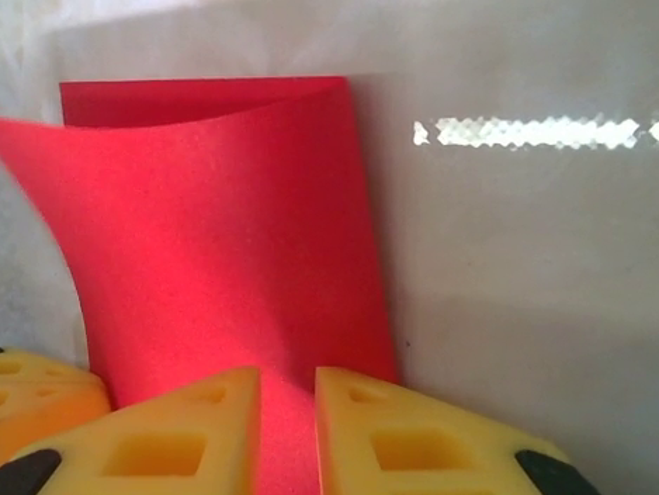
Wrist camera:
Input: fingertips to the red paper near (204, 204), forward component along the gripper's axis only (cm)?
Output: Around 1.8 cm forward.
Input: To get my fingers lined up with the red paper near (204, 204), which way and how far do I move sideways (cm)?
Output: Estimate: 1.5 cm to the left.
